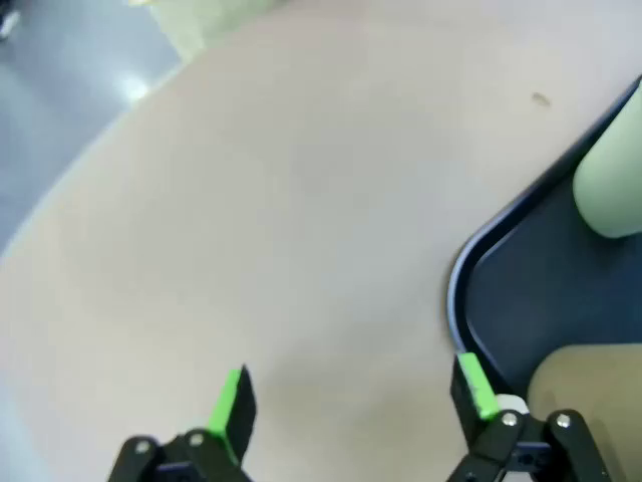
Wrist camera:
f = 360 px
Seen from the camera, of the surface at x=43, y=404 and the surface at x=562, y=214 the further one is the surface at x=43, y=404.
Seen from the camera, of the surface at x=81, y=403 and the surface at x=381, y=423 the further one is the surface at x=81, y=403.
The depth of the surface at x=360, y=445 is 22.4 centimetres.
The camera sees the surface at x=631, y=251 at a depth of 20.3 centimetres.
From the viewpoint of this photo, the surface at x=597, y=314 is 20.4 centimetres away.
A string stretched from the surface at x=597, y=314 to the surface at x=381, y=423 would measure 17.1 centimetres.
